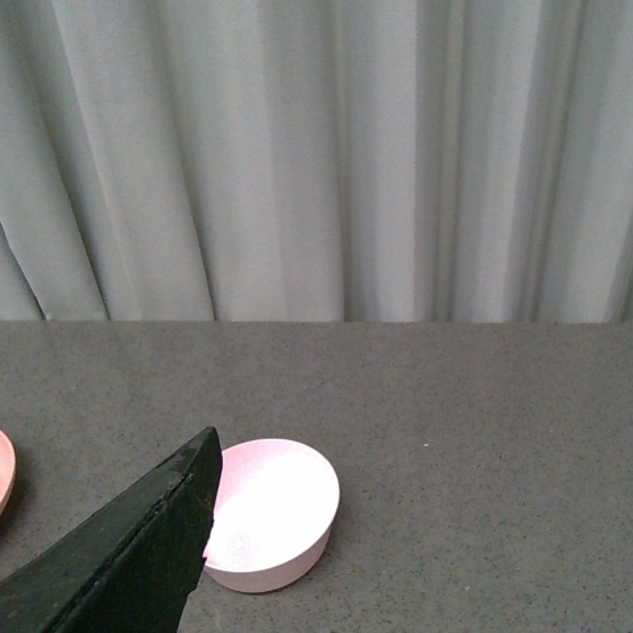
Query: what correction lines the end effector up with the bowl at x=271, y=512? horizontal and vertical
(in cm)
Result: left by 10.2 cm, down by 28.5 cm
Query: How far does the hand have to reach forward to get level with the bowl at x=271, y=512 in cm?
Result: around 22.2 cm
